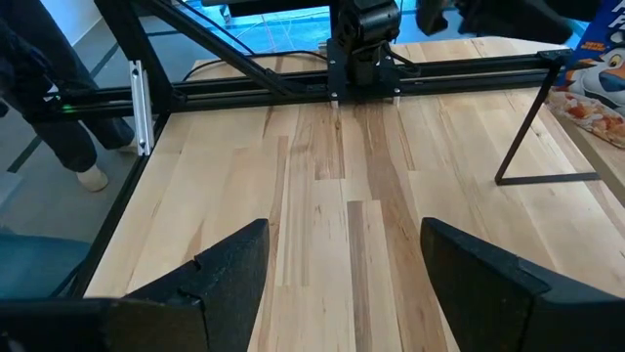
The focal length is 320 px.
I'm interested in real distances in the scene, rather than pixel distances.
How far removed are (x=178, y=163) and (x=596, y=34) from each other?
1.717 feet

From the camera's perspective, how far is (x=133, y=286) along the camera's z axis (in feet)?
1.220

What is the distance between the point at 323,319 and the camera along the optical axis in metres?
0.330

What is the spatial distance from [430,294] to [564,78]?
0.249m

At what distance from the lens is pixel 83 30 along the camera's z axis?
9.629 ft

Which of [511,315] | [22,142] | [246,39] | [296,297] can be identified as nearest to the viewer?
[511,315]

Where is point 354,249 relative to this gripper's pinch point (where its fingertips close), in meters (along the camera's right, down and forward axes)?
(0.033, 0.069, 0.270)

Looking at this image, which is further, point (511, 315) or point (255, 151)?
point (255, 151)

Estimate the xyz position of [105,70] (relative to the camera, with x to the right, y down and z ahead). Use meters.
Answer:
(-1.676, -0.830, 2.465)

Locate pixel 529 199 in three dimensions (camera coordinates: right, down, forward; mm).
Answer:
(271, 30, 401)

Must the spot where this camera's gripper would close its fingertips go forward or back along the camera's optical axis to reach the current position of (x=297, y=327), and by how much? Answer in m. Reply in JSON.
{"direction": "forward", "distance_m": 0.218}

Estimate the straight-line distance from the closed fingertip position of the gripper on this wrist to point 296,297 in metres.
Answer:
0.267

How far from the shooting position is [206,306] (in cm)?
6.1

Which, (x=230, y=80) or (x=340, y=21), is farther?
(x=230, y=80)

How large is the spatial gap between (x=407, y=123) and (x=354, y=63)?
132mm

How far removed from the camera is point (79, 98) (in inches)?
24.04

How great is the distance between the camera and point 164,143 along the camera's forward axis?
1.759ft

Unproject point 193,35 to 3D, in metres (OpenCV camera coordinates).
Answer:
(-0.192, -0.216, 0.484)

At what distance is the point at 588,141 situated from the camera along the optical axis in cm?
26.5

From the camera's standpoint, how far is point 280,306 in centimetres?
34.2

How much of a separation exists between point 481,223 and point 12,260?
602mm

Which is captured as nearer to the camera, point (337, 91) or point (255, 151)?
point (255, 151)

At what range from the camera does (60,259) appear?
402 millimetres

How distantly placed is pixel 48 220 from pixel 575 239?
1913mm

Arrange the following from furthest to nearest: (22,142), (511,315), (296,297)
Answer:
(22,142), (296,297), (511,315)

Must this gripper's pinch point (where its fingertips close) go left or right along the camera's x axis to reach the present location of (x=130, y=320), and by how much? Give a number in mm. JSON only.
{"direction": "left", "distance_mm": 35}

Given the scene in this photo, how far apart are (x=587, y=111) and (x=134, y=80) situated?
597 millimetres
